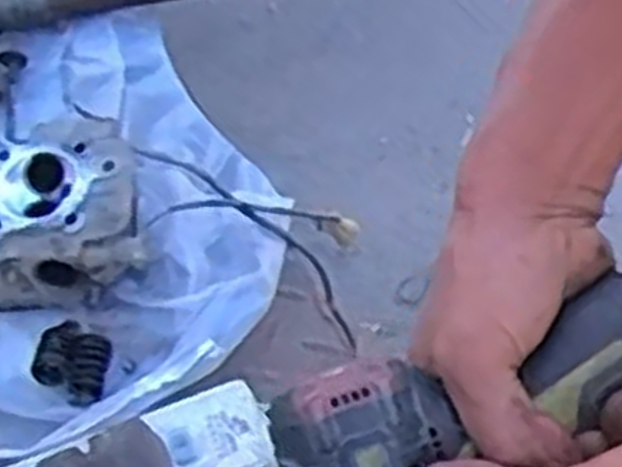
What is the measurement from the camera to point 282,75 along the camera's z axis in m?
1.686

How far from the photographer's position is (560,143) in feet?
1.382

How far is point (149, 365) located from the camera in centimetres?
69.4

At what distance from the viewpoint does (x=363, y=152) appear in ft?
5.314

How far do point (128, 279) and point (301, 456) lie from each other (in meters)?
0.355

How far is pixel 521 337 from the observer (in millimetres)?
387

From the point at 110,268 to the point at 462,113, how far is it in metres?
1.035

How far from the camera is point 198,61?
1657mm

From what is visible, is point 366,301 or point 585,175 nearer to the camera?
point 585,175

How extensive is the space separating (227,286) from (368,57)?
3.530 ft

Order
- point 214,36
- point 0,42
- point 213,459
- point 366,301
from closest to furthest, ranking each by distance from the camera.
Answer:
point 213,459, point 0,42, point 366,301, point 214,36

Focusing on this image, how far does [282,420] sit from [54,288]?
0.353 meters

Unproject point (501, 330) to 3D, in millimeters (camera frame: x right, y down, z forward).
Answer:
(67, 34, 385)

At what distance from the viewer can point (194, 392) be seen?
66.1 cm

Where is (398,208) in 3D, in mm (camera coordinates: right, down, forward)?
(120, -33, 1525)

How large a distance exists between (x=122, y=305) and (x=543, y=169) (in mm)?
360

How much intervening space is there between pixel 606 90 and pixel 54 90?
0.479m

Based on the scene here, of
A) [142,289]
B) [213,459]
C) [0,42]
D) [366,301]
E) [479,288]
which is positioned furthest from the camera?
[366,301]

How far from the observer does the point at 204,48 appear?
5.567 feet

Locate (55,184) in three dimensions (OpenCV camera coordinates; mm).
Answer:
(-155, -29, 709)

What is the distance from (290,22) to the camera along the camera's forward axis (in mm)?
1768

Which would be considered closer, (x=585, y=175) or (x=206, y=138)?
(x=585, y=175)

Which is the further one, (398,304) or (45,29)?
(398,304)
